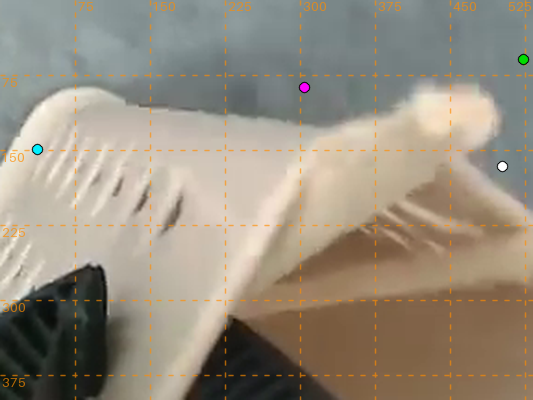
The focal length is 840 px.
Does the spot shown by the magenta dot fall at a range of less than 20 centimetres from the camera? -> no
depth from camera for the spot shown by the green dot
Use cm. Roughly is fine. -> It's about 32 centimetres away.
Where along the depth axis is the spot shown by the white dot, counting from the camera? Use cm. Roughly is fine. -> It's 33 centimetres away.
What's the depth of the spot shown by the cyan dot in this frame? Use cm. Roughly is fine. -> Depth: 24 centimetres.
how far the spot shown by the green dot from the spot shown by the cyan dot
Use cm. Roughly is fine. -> ~18 centimetres
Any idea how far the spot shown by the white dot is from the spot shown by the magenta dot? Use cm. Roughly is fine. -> The distance is about 9 centimetres.
